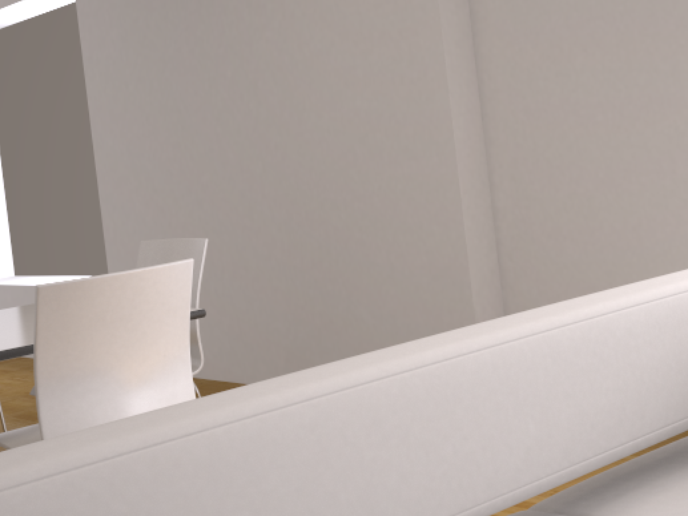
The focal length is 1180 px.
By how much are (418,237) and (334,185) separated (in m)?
0.61

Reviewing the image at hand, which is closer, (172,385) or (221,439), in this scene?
(221,439)

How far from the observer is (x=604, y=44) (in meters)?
4.54

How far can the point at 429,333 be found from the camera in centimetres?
532

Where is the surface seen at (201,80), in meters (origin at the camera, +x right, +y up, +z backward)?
(-0.77, 0.97, -6.45)

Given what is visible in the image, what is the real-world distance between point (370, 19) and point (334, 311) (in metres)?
1.45

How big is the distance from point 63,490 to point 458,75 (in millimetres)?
3849

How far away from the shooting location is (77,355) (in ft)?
10.7

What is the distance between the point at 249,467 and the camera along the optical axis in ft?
5.13

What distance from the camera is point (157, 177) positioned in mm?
6948

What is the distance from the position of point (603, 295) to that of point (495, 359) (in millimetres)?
391

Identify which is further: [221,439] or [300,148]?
[300,148]

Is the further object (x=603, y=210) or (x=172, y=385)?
(x=603, y=210)

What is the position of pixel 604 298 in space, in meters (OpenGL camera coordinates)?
(0.47, -0.07, -2.13)

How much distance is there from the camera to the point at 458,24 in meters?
5.03

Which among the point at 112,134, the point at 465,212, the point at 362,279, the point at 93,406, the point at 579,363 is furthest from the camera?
the point at 112,134

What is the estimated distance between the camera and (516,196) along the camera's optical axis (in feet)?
16.5

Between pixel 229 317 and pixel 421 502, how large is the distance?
16.1ft

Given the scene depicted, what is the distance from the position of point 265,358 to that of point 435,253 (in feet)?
4.95

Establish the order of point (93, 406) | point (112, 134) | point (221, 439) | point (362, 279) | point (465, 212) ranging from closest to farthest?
point (221, 439) → point (93, 406) → point (465, 212) → point (362, 279) → point (112, 134)

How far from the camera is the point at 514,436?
6.08ft

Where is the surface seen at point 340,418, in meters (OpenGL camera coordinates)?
(0.00, -0.22, -1.67)

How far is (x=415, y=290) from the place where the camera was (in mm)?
5343
